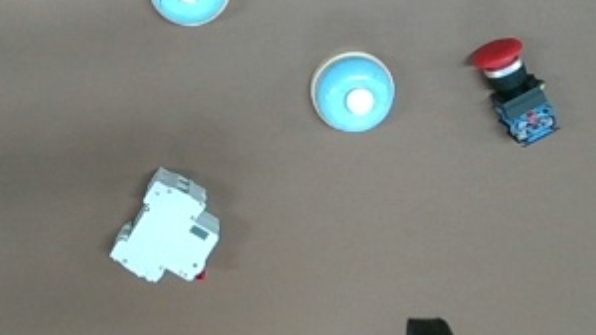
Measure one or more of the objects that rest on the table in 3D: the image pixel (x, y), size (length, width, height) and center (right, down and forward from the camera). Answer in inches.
- small blue bowl: [353, 92]; [2.3, 2.2, 1.4]; [1.6, -2.3, 23.6] in

